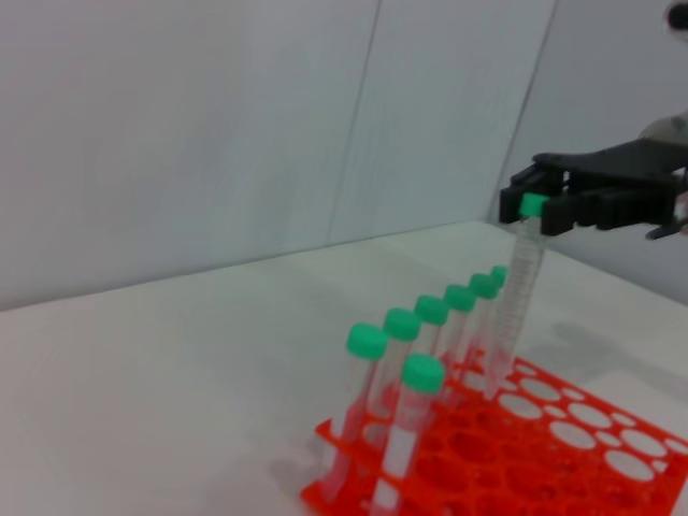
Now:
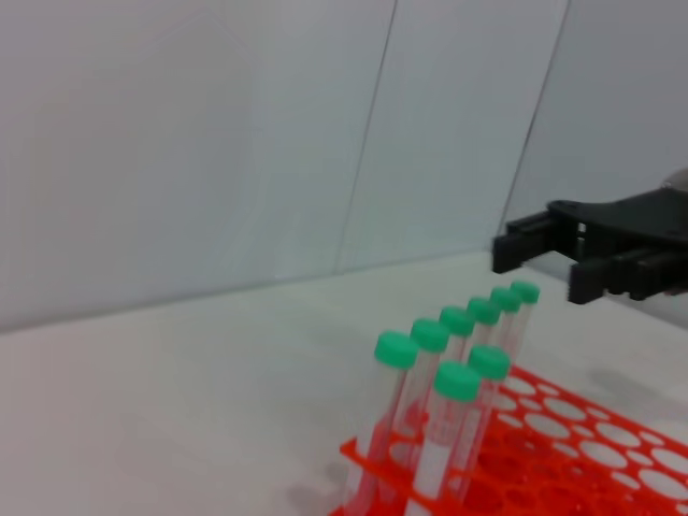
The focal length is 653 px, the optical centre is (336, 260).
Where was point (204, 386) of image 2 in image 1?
[194, 361]
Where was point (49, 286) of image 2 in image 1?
[46, 263]
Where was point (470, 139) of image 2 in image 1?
[465, 110]
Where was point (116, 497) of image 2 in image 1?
[107, 470]
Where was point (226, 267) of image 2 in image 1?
[219, 241]
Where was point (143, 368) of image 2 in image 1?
[136, 343]
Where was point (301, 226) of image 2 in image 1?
[293, 200]
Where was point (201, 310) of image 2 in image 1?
[194, 284]
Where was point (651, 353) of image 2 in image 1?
[635, 325]
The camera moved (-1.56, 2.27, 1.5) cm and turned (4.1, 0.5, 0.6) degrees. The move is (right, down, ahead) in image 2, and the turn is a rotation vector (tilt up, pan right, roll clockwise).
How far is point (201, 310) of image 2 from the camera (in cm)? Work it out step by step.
Same point in image 1: (194, 284)
Lens distortion: small
Without the rotation = (194, 284) rotated by (-4.1, -0.5, -0.6) degrees = (188, 333)
Parallax in y = 333 − 310 = 23 px
Pixels from centre = 333 − 260 = 73 px
Depth = (focal length × move down − pixels from centre × move ahead) ÷ parallax = (653 × 2.27 − 73 × 1.5) ÷ 23 = (1482.31 − 109.5) ÷ 23 = 1372.81 ÷ 23 = 59.7 cm
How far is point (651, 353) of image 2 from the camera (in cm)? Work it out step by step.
Same point in image 1: (635, 325)
Lens distortion: small
Without the rotation = (635, 325) rotated by (-4.1, -0.5, -0.6) degrees = (632, 369)
Parallax in x = 632 − 651 = -19 px
Pixels from centre = 632 − 336 = 296 px
Depth = (focal length × move right − pixels from centre × move ahead) ÷ parallax = (653 × (-1.56) − 296 × 1.5) ÷ (-19) = (-1018.68 − 444) ÷ (-19) = -1462.68 ÷ (-19) = 77.0 cm
